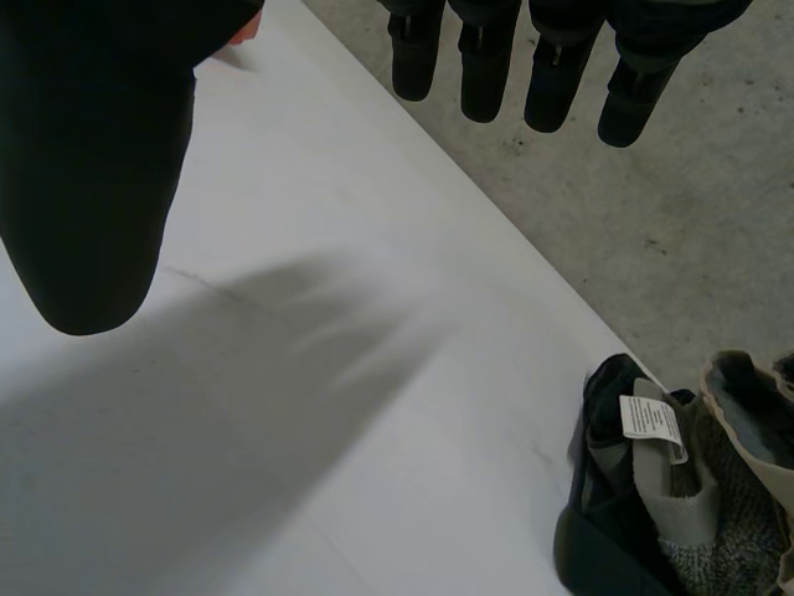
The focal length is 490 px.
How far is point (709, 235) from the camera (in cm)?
56.4
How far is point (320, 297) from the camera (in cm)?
25.3
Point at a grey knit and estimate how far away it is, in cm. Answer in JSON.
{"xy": [726, 523], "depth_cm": 21.6}
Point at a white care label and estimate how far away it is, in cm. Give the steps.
Position in the image: (651, 421)
Opposite edges: (620, 406), (681, 438)
Size in pixels = sqrt((681 - 620)^2 + (438 - 406)^2) = 69 px
True size ≈ 3.8 cm
Distance from the camera = focal length * true size / size in pixels = 490 * 3.8 / 69 = 27.0 cm
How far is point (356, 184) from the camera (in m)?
0.38
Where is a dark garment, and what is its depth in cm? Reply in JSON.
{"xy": [594, 546], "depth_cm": 23.4}
